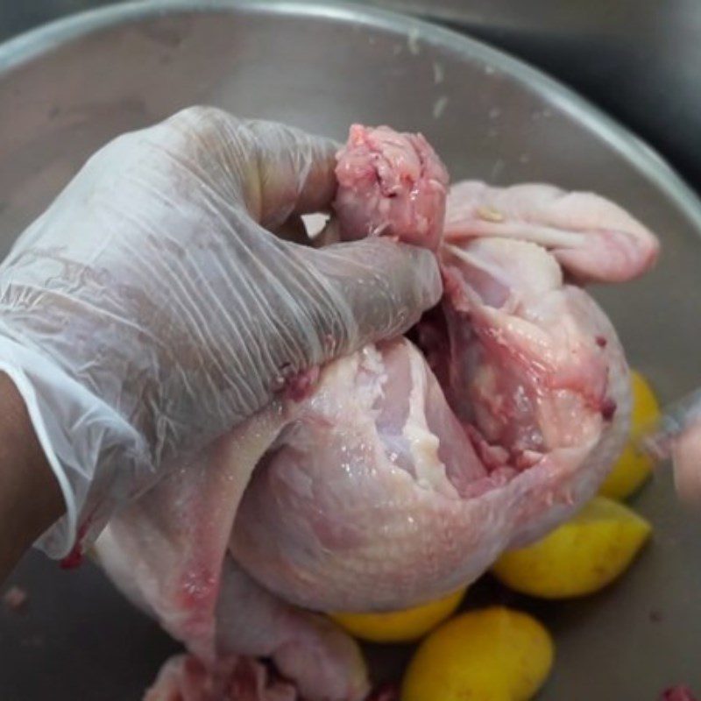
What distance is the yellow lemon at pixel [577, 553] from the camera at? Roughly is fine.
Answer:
80cm
